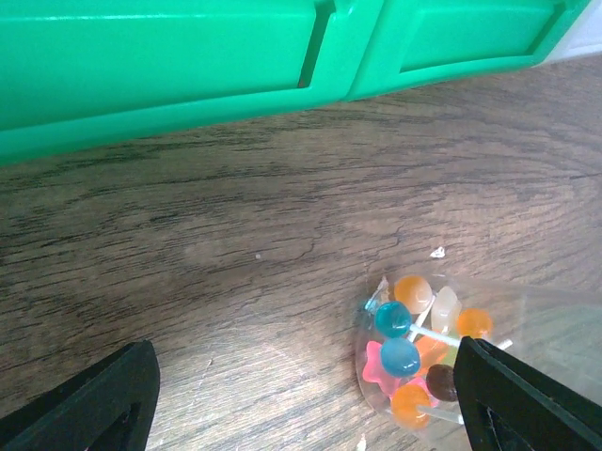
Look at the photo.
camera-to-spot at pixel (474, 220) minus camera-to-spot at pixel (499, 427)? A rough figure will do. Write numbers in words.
eleven centimetres
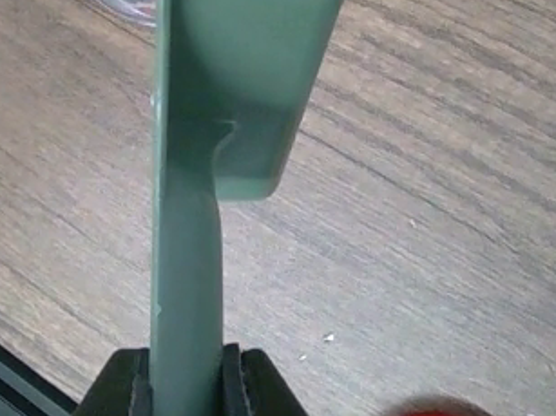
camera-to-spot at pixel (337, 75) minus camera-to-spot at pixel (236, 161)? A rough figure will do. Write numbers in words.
eighteen centimetres
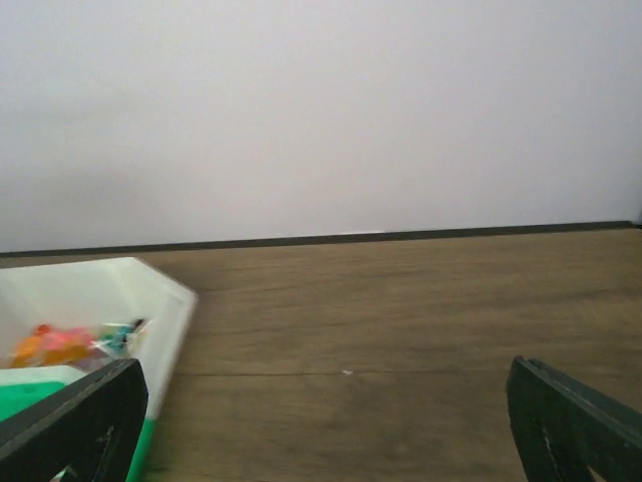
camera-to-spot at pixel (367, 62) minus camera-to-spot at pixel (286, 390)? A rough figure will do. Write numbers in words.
five centimetres
